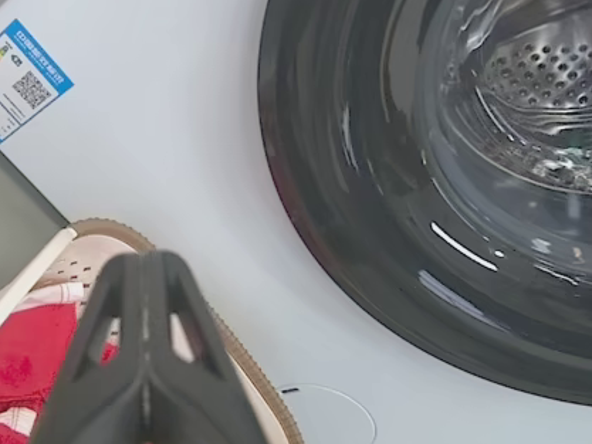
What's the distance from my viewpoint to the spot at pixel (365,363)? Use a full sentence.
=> Looking through the camera, the spot at pixel (365,363) is about 62.4 cm away.
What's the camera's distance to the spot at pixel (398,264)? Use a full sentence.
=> The depth at the spot at pixel (398,264) is 52.9 cm.
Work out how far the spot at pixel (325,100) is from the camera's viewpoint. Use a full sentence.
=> The camera sees the spot at pixel (325,100) at a depth of 47.7 cm.
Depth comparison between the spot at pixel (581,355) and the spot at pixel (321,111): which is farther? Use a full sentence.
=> Of the spot at pixel (581,355) and the spot at pixel (321,111), the one farther from the camera is the spot at pixel (581,355).
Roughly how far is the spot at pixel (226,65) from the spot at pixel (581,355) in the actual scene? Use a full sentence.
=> The segment joining the spot at pixel (226,65) and the spot at pixel (581,355) has a length of 33.1 cm.
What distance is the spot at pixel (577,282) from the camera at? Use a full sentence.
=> The spot at pixel (577,282) lies at roughly 55.4 cm from the camera.
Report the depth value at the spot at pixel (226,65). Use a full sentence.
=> The depth at the spot at pixel (226,65) is 49.0 cm.
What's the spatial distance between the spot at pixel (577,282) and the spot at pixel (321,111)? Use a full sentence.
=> The real-world distance between the spot at pixel (577,282) and the spot at pixel (321,111) is approximately 23.2 cm.
